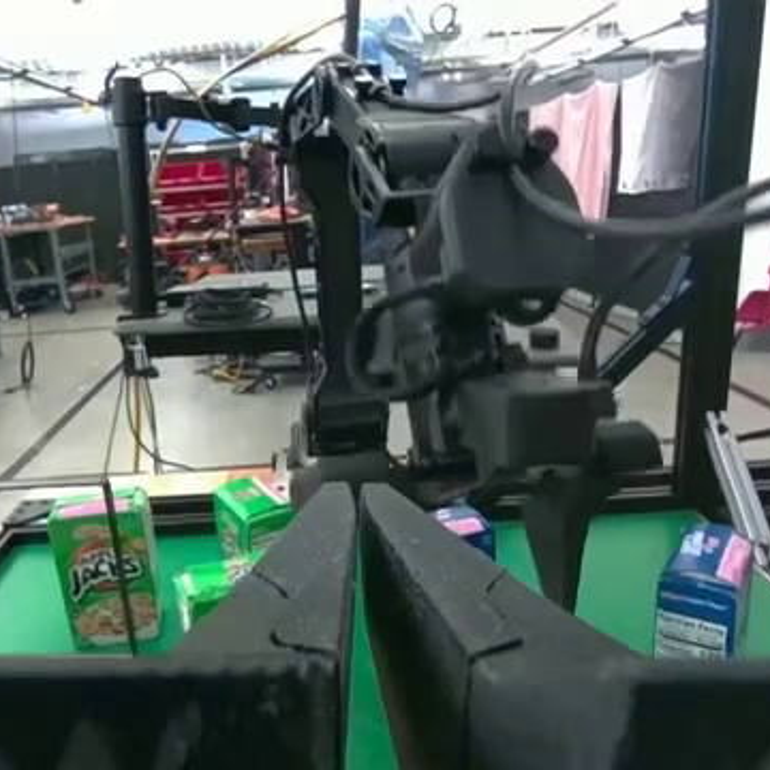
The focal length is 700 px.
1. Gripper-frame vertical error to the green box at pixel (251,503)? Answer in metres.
0.203 metres down
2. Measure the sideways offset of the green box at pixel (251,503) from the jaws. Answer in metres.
0.043 metres left
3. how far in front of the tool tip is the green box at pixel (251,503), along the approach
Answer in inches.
approx. 14.5 inches
